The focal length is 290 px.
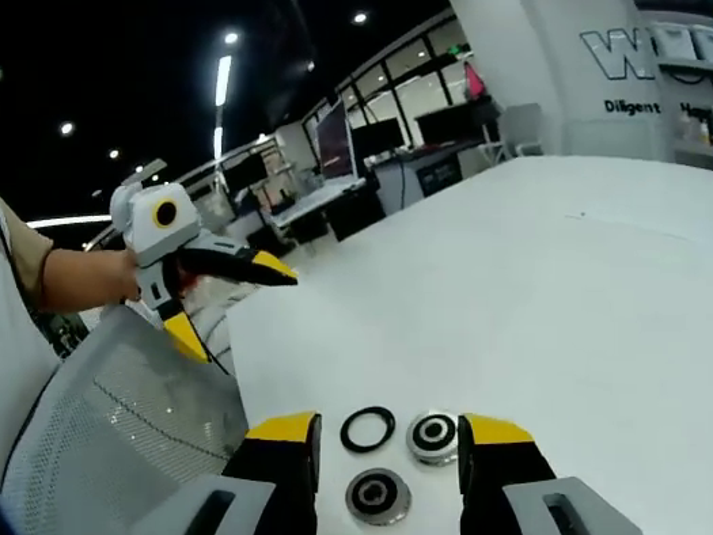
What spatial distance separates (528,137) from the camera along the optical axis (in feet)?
5.206

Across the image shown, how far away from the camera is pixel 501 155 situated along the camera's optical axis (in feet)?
6.059

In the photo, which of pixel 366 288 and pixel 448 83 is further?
pixel 448 83

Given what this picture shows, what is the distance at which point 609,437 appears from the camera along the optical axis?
0.360 feet

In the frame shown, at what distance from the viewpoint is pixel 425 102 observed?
2.874 metres

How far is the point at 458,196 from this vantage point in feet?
2.235

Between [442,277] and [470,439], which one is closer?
[470,439]

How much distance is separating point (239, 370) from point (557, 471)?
0.380 m

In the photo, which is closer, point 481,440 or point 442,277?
point 481,440

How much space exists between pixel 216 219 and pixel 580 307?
4.359 metres

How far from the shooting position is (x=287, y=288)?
551mm

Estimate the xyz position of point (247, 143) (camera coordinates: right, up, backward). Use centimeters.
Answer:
(-174.7, 193.2, -399.0)

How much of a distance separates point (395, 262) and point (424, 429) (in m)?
0.317

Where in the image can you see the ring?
[368,428]

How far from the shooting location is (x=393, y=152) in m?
2.292

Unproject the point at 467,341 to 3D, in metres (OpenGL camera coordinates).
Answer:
(0.107, -0.072, -0.257)

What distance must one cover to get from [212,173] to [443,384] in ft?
15.353

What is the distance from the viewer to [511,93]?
60.02 inches
